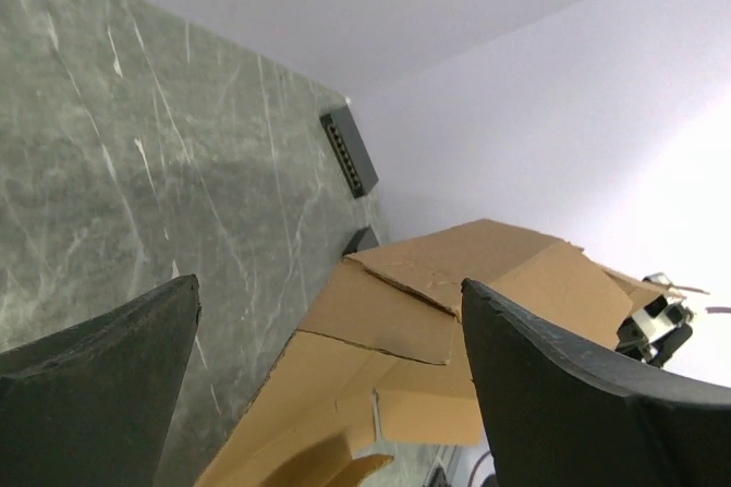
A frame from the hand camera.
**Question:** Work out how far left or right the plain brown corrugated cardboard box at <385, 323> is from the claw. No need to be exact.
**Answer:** 2 cm to the right

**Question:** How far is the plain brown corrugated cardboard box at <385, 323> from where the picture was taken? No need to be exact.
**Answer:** 21 cm

